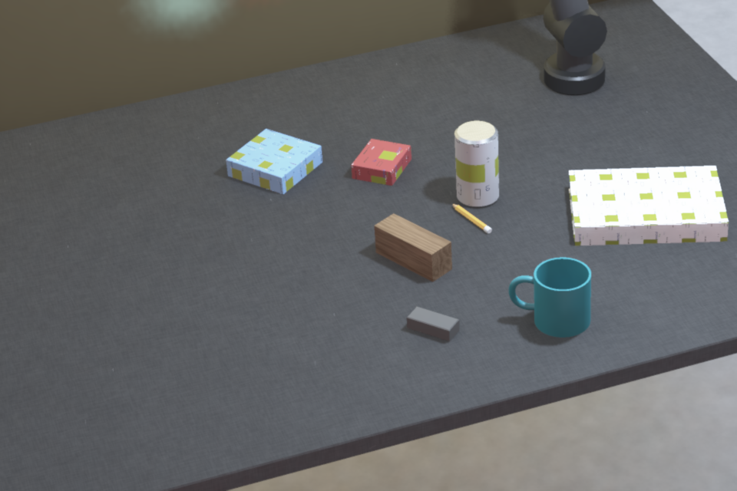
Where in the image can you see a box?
(274, 161)

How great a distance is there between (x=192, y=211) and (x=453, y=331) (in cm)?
53.1

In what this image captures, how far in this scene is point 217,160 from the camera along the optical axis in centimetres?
303.7

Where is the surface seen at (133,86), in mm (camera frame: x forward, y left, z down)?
(3188, 404, -273)

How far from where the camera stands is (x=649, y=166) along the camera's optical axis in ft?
9.670

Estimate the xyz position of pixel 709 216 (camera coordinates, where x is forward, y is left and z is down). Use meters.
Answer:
(2.763, -0.507, -0.043)

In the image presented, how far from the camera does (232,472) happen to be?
2411 millimetres

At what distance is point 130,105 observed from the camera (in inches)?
125.99

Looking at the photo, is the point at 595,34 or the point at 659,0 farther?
the point at 659,0

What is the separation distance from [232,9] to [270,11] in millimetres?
68

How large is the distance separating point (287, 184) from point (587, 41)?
1.867 feet

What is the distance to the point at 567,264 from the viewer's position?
2.621 metres

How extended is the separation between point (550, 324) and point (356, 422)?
320 mm

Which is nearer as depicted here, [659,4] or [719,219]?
[719,219]

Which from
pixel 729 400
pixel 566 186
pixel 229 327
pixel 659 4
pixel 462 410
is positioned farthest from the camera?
pixel 659 4

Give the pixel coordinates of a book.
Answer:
[647, 205]

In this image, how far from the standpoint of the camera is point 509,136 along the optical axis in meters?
3.045

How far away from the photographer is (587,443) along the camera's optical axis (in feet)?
11.846

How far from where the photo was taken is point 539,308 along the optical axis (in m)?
2.597
